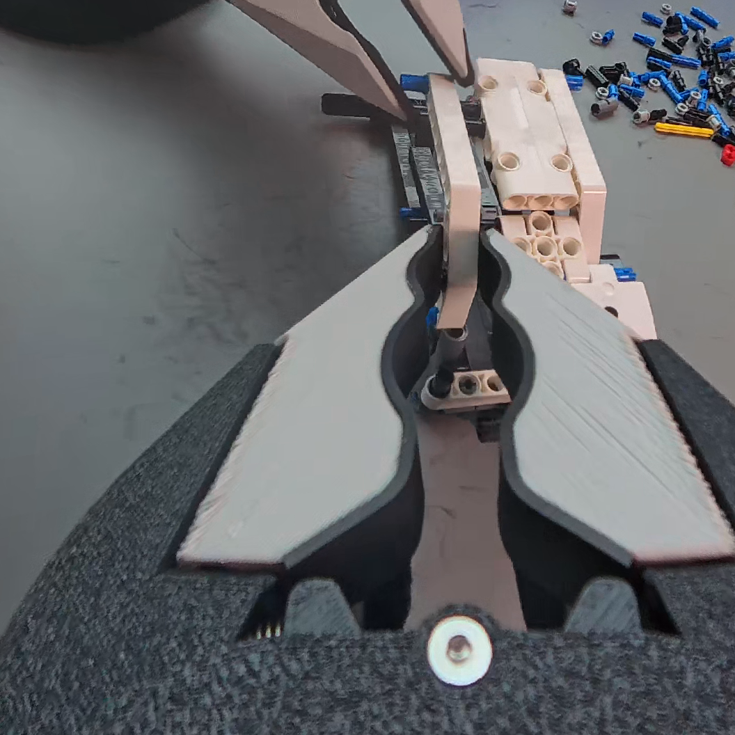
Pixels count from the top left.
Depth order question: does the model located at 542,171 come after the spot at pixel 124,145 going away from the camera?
No

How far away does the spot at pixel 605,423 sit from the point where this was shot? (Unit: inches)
3.0 inches

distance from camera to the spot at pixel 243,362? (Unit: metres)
0.097 metres

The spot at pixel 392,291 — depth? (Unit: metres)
0.108 metres

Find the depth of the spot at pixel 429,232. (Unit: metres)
0.133 metres

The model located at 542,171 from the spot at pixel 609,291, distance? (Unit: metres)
0.039 metres

